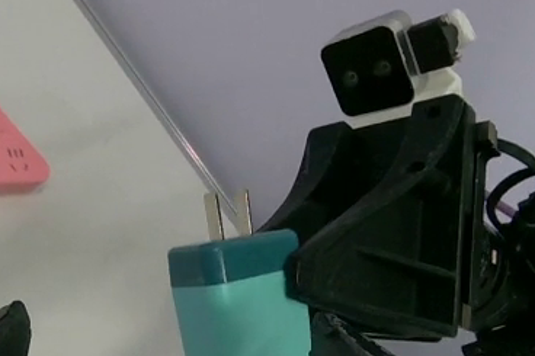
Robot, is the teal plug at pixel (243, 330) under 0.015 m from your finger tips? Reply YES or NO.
NO.
